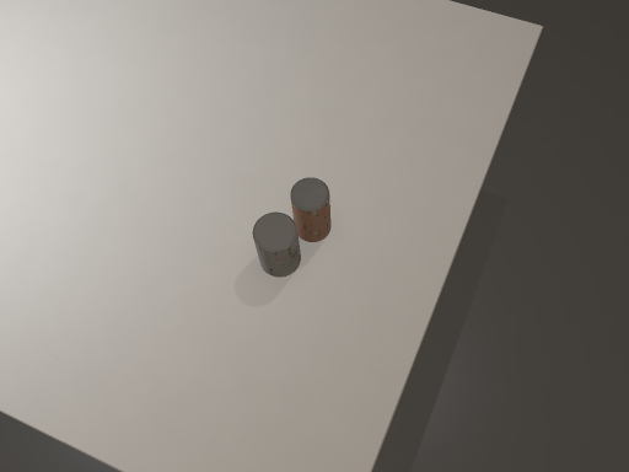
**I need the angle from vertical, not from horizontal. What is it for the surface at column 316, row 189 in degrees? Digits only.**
90

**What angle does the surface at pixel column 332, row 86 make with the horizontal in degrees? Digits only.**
0

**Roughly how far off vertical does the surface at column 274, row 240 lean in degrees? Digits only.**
90

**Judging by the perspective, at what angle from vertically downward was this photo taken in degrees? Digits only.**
28

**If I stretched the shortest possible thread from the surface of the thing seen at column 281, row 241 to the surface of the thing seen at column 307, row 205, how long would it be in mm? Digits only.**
16

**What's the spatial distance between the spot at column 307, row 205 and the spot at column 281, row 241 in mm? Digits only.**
74

